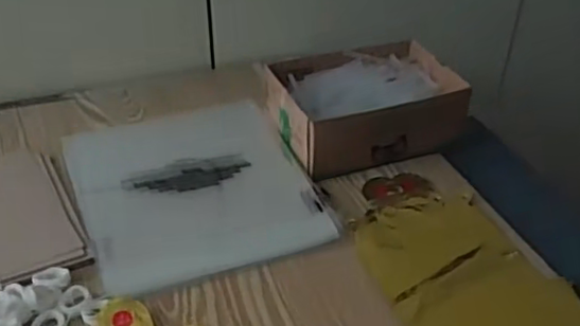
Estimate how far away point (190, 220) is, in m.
0.629
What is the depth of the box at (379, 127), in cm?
71.4
